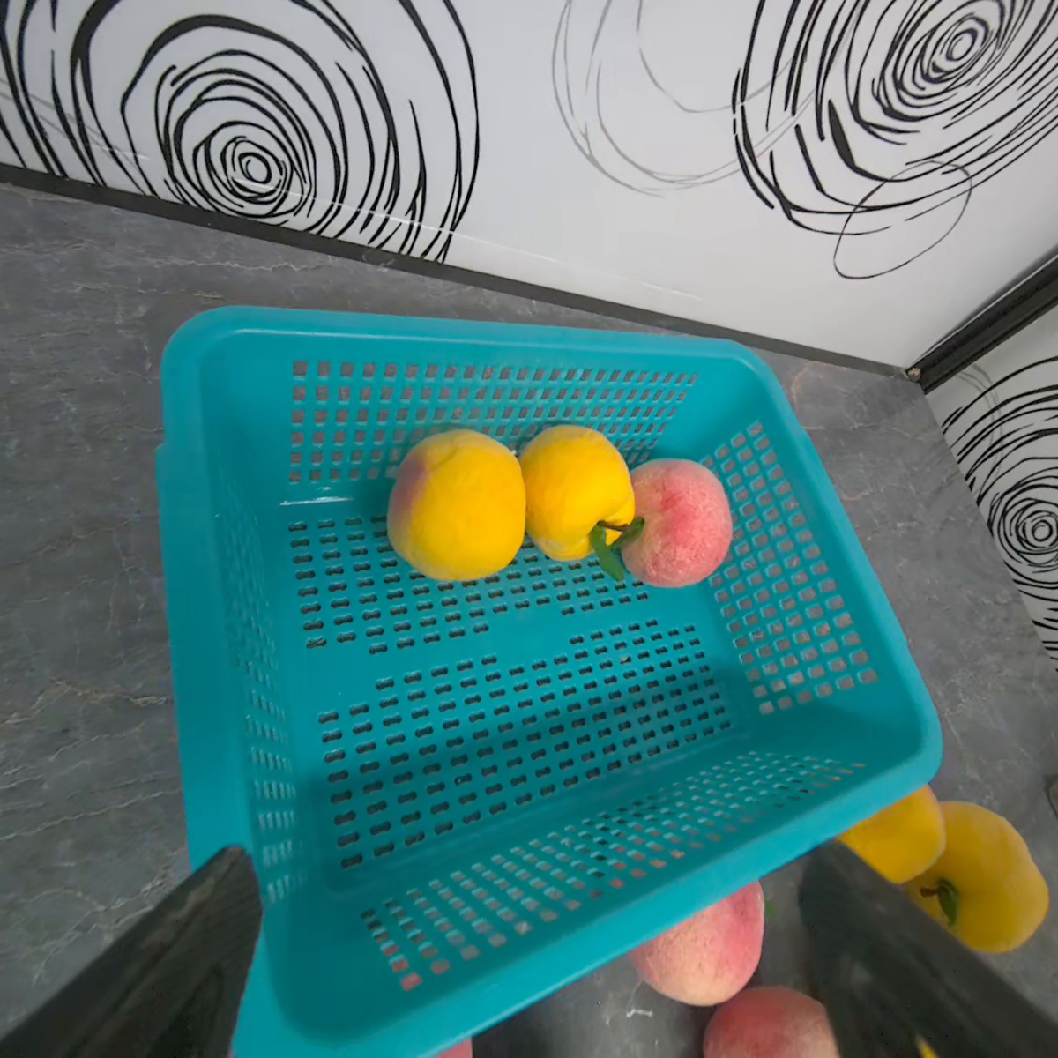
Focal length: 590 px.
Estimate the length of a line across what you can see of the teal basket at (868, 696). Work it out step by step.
True size: about 26.9 cm
Opposite edges: (525, 326), (580, 976)
Size in the image = sqrt((580 - 525)^2 + (976 - 326)^2) = 652 px
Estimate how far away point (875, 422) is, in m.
0.626
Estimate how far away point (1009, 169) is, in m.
0.524
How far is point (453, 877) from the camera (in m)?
0.271
